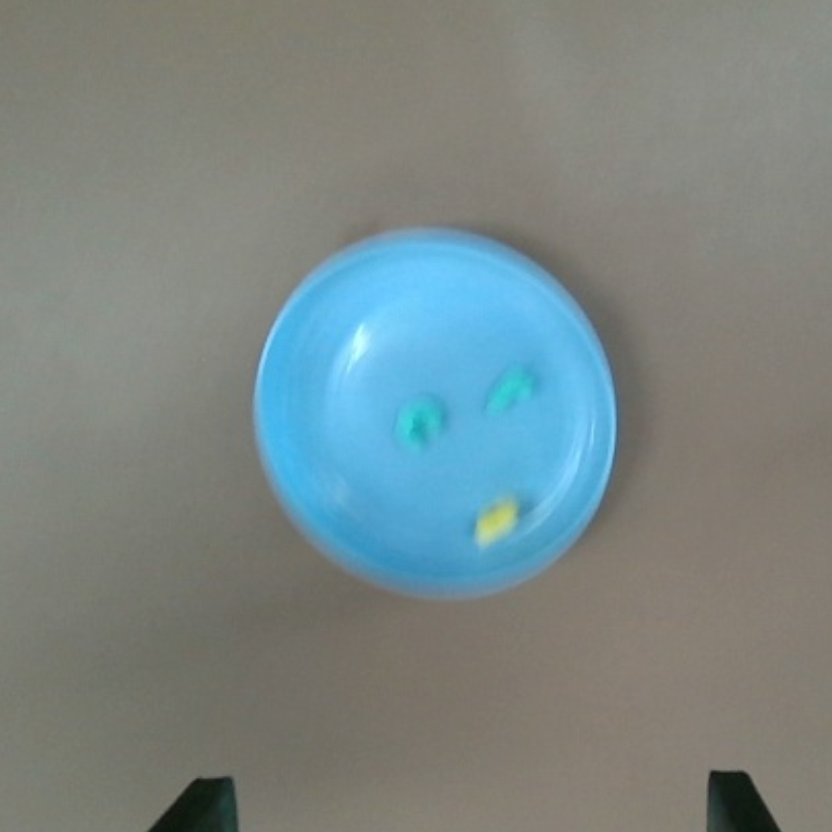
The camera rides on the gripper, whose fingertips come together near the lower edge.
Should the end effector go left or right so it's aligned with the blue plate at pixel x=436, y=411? left
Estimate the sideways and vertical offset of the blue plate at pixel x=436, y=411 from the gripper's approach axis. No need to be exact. left by 4 cm / up by 8 cm
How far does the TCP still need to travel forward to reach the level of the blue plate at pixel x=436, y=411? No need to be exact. about 29 cm
